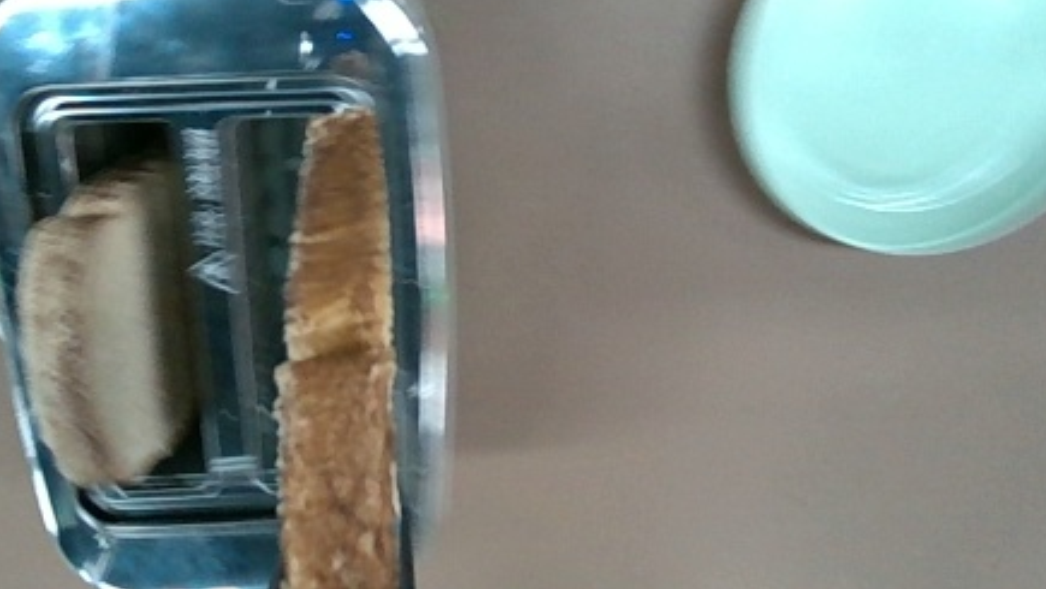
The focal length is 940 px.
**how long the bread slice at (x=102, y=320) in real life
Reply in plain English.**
The overall length of the bread slice at (x=102, y=320) works out to 9.8 centimeters.

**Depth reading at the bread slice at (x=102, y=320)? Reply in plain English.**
The z-distance from the camera to the bread slice at (x=102, y=320) is 28.6 centimeters.

